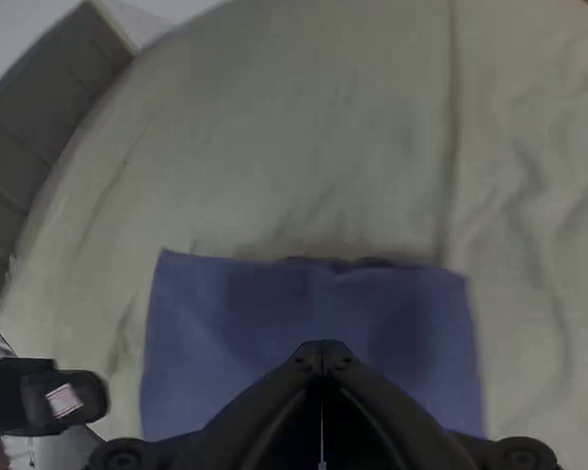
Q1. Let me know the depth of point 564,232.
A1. 143 millimetres

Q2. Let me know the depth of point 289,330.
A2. 182 millimetres

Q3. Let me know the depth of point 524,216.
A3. 161 millimetres

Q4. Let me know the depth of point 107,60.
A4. 813 millimetres

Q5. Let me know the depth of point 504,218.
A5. 167 millimetres

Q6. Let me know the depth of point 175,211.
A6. 300 millimetres

